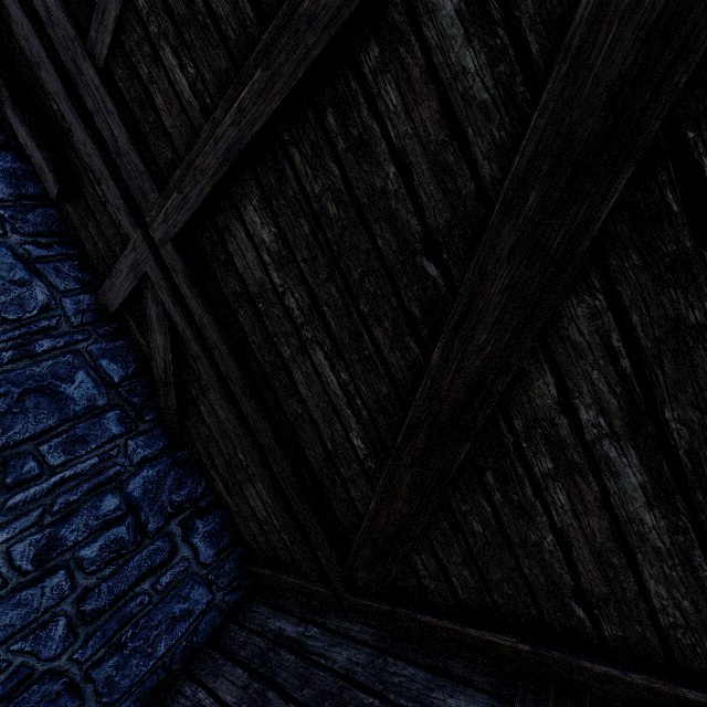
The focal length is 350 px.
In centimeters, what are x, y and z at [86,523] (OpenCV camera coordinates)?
(-210, 133, 278)

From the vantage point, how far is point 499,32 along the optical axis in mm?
1004

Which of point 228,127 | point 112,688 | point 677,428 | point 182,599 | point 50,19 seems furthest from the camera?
point 182,599

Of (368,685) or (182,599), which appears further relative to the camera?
(182,599)

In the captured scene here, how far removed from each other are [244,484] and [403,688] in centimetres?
176

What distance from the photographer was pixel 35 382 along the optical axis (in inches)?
109

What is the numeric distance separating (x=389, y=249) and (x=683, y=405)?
1.10 m

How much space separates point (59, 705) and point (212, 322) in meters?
2.87

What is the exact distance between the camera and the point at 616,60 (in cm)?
85

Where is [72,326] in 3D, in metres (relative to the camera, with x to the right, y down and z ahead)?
(-2.42, -0.23, 3.04)

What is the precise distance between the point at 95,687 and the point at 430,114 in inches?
163

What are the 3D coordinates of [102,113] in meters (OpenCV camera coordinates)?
(-1.49, -1.43, 2.10)

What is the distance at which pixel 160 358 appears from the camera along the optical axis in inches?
113

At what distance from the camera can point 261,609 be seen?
3201 millimetres

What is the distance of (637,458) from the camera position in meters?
1.20

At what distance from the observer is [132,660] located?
2768mm

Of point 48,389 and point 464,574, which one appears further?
point 48,389

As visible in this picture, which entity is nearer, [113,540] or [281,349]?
[281,349]

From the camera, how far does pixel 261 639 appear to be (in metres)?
2.87

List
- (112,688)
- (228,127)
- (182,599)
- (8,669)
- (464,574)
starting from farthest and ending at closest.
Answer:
(182,599) → (112,688) → (8,669) → (464,574) → (228,127)

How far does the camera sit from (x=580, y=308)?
1.14 meters

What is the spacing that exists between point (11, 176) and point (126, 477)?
9.00 feet

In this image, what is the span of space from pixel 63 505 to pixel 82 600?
2.35 ft
